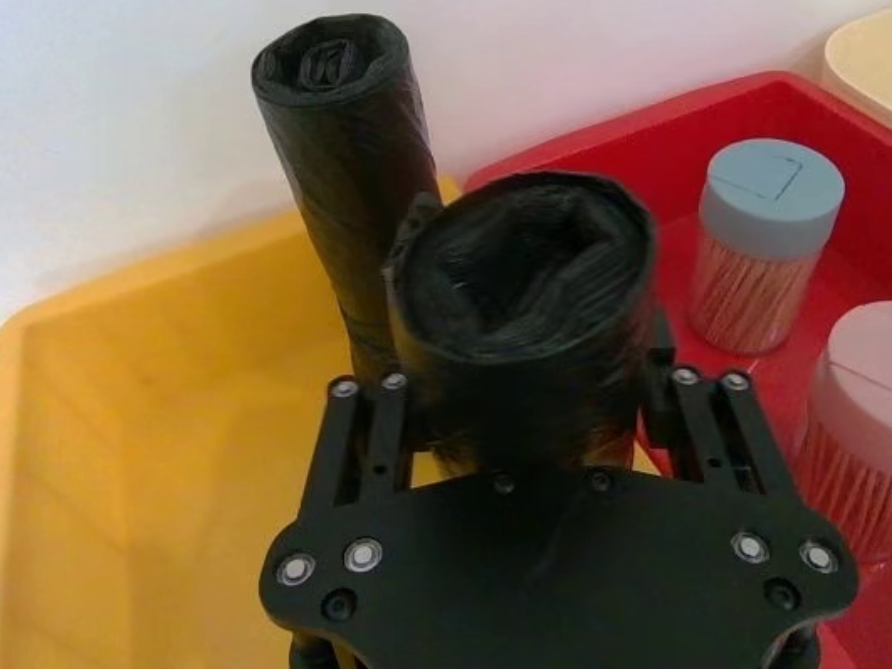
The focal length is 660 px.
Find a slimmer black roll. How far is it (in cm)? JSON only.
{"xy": [335, 84], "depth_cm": 17.3}
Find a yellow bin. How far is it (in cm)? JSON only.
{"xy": [158, 390], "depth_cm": 28.5}
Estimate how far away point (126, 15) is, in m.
0.20
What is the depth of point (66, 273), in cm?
24.7
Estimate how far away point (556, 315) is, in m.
0.12
